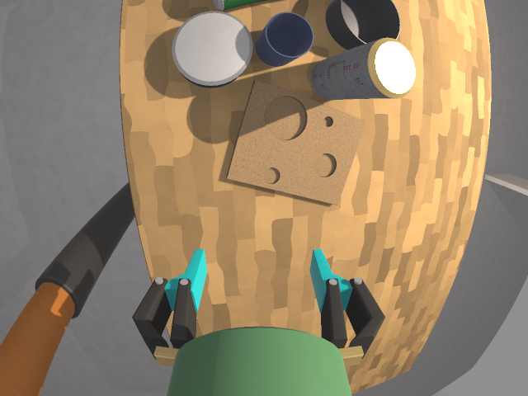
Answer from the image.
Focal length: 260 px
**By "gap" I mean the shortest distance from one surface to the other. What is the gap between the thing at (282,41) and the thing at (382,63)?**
0.026 meters

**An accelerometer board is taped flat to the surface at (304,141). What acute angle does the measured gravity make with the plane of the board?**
90 deg

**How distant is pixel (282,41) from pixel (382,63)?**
0.142 meters

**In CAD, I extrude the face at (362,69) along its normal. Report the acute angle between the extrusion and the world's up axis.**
90 deg

